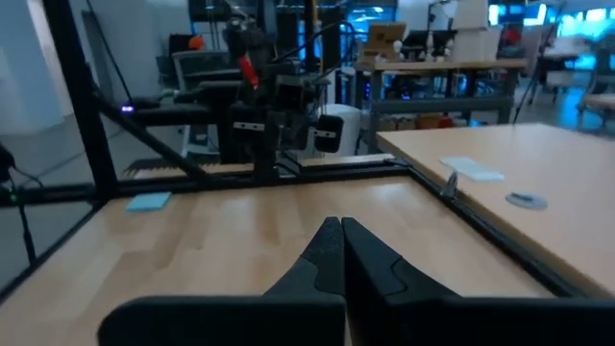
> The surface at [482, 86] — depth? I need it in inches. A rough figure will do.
113 in.
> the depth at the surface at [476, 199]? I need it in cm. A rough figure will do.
66 cm.
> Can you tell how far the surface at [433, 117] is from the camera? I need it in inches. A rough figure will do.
103 in.
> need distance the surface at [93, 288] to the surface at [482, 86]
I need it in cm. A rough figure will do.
324 cm.
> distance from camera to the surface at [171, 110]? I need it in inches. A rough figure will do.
42 in.
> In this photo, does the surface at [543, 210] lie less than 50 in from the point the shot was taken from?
Yes.
